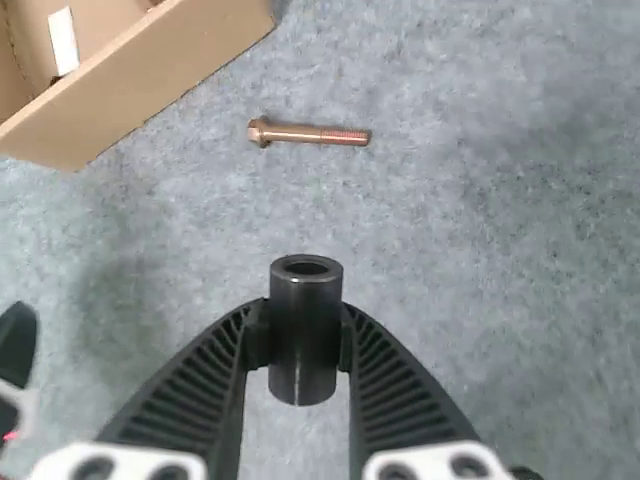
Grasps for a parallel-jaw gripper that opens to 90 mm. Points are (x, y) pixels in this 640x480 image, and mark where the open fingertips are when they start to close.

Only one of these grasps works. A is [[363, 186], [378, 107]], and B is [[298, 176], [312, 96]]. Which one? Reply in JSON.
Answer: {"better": "B", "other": "off_balance"}

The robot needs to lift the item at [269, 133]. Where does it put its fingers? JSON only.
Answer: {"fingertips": [[293, 177], [301, 93]]}

